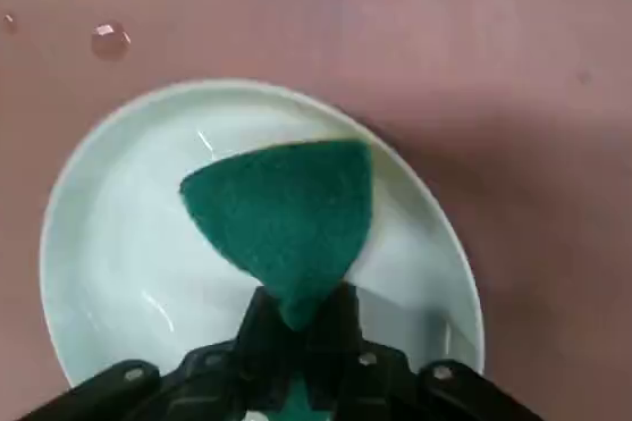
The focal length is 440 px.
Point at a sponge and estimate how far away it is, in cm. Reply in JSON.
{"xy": [283, 210], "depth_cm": 13.2}
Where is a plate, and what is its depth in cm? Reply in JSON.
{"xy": [137, 287], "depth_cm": 19.8}
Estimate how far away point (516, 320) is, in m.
0.156
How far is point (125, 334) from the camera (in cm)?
20.2
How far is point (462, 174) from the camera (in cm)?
15.3
